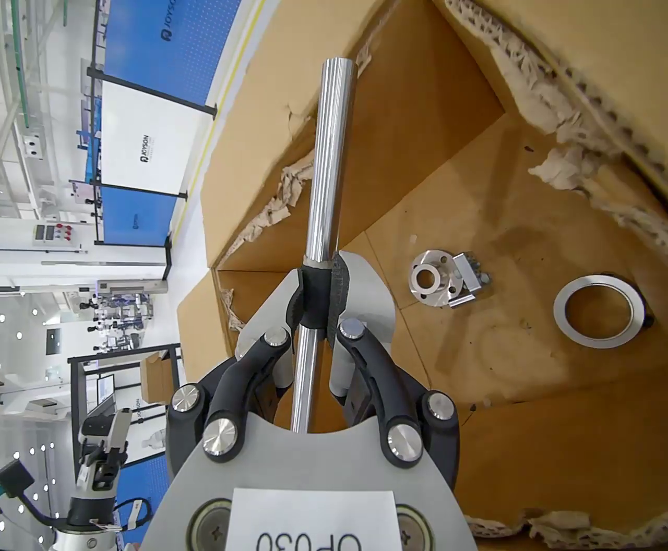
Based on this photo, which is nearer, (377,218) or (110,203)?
(377,218)

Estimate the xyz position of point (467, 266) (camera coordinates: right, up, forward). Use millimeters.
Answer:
(130, 0, 219)

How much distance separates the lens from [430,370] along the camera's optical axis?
25.7 centimetres

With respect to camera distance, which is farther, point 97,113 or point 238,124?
point 97,113

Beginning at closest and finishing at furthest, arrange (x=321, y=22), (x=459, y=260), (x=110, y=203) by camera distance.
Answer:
(x=321, y=22) → (x=459, y=260) → (x=110, y=203)

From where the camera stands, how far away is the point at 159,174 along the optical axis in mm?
2999

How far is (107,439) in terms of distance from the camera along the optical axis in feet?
1.068

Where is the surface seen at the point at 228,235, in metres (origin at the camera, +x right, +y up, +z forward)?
(-0.101, 0.033, 0.268)

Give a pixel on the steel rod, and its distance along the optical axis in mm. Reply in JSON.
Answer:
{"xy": [330, 155], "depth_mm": 108}

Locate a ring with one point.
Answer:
[597,310]

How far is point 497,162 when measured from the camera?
21.3 centimetres

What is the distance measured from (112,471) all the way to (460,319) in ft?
1.544

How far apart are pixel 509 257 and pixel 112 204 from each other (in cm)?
411.2

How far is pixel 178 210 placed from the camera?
3.551 metres

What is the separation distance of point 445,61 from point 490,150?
3.92 inches

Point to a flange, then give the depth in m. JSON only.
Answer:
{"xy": [434, 282], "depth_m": 0.243}

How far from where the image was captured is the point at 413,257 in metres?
0.275

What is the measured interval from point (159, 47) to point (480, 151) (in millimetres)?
2922

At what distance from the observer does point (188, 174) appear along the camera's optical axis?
10.302ft

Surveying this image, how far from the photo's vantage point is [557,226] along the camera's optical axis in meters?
0.180
